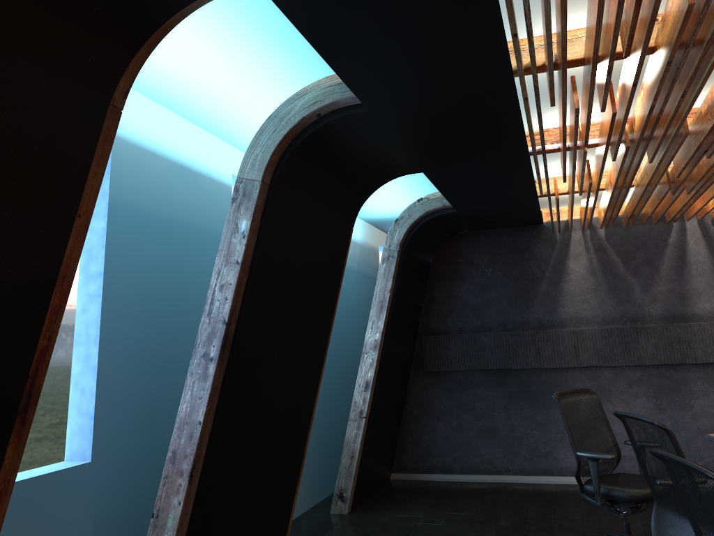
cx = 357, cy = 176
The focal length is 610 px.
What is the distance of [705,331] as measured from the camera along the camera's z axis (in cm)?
705

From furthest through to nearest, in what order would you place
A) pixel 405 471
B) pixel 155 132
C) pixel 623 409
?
pixel 405 471
pixel 623 409
pixel 155 132

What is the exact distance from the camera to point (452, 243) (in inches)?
324

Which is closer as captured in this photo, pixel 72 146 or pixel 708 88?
pixel 72 146

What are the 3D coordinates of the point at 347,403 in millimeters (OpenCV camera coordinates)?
(-123, 2970, 8013)

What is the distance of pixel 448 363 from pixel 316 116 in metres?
5.13

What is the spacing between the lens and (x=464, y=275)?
318 inches

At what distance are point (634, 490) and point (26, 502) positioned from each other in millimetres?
3937

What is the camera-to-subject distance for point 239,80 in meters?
4.47

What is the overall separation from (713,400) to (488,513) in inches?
116

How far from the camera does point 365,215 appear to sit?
9.31 meters

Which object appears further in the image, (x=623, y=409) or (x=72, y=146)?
(x=623, y=409)

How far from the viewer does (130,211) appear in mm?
4334

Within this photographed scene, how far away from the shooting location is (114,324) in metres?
4.04

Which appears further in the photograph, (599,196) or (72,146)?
(599,196)

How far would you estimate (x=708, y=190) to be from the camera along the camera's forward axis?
611cm

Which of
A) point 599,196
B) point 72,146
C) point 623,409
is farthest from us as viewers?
point 599,196

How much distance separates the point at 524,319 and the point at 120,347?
5.23 meters

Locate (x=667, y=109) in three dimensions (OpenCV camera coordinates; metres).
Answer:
(1.93, -0.41, 3.80)

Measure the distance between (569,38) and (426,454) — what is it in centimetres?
611

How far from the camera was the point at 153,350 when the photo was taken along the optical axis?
4.39 m

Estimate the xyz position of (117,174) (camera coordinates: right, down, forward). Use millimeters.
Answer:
(-1667, -14, 4255)

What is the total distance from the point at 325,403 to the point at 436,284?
6.91 ft
